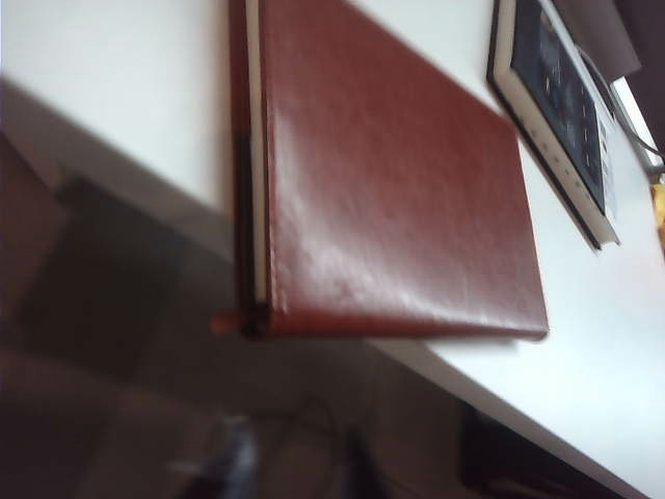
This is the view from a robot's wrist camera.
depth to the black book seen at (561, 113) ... 423 mm.
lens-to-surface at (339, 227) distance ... 166 mm.
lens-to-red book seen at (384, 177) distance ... 193 mm.
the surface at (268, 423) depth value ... 1024 mm.
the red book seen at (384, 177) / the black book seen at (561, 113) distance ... 305 mm.
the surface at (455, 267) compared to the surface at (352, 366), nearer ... The surface at (455, 267).
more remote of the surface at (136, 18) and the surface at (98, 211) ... The surface at (98, 211).
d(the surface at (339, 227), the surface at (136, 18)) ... 92 mm.
